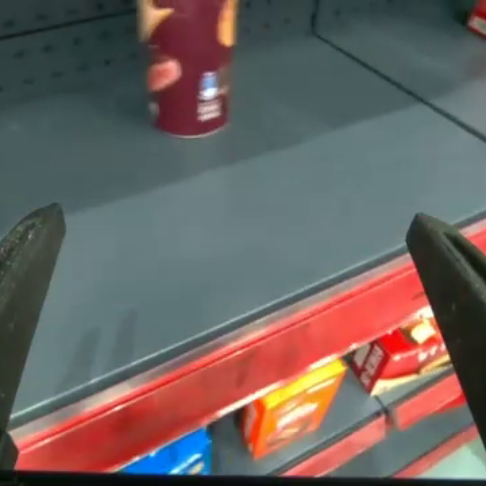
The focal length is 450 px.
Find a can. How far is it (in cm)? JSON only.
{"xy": [188, 27], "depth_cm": 26.9}
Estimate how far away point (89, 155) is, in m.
0.322
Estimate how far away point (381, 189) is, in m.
0.292
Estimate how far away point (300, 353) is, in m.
0.235
